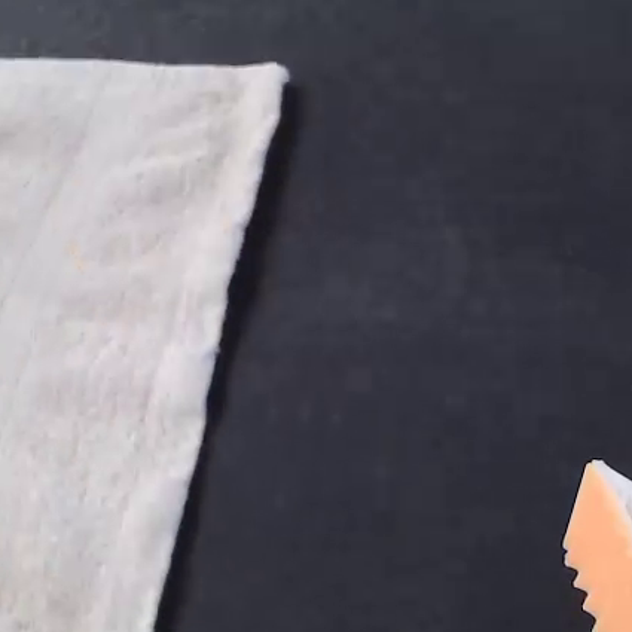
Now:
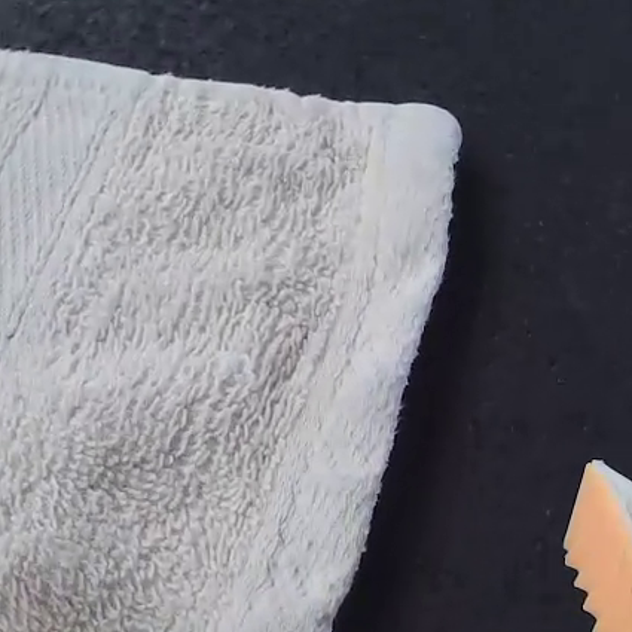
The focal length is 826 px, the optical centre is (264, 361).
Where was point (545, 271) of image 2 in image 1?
[346, 123]
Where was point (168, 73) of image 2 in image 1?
[172, 62]
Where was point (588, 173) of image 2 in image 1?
[371, 84]
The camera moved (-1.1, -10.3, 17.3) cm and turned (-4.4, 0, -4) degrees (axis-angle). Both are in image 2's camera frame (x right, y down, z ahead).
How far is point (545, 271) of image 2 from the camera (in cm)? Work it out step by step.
Match in image 1: (346, 123)
Lens distortion: too large to triangulate
Estimated depth ≈ 14.3 cm
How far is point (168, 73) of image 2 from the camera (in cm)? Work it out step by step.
Match in image 1: (172, 62)
Lens distortion: too large to triangulate
Estimated depth ≈ 16.5 cm
